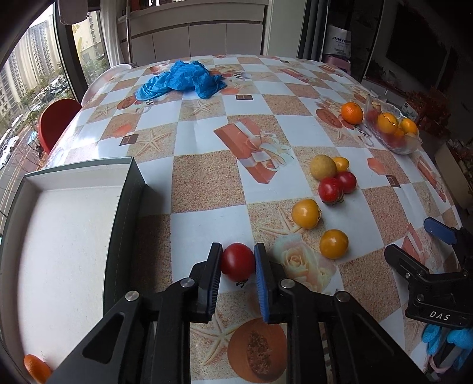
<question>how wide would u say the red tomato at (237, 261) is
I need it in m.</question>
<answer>0.023 m.</answer>
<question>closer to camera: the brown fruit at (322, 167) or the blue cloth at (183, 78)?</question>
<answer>The brown fruit.</answer>
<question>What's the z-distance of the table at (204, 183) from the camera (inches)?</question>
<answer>6.3 in.</answer>
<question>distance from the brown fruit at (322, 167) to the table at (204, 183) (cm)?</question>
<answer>10.8 cm.</answer>
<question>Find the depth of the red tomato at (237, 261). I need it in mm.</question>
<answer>105 mm.</answer>
